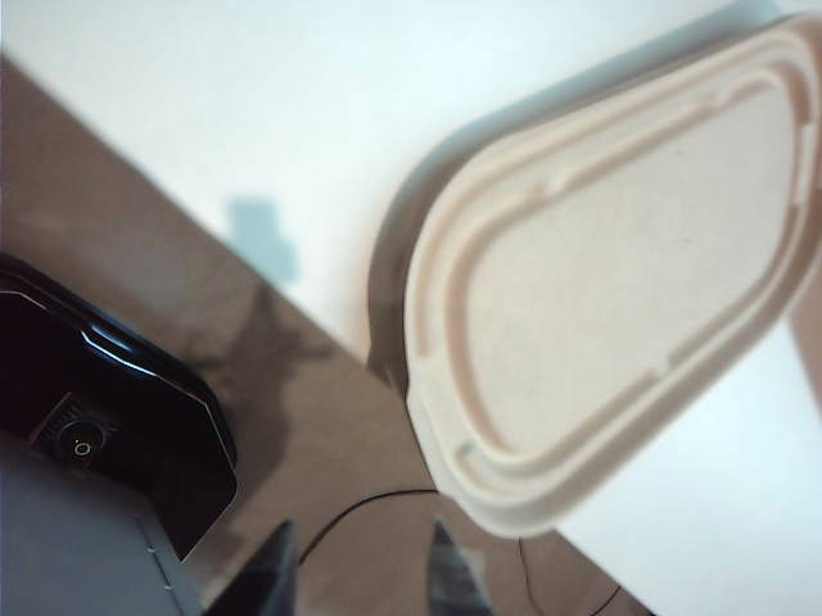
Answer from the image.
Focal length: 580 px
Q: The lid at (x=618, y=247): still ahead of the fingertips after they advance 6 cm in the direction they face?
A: Yes.
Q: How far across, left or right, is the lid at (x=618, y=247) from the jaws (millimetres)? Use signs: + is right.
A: 70
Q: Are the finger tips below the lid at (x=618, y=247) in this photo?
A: Yes.
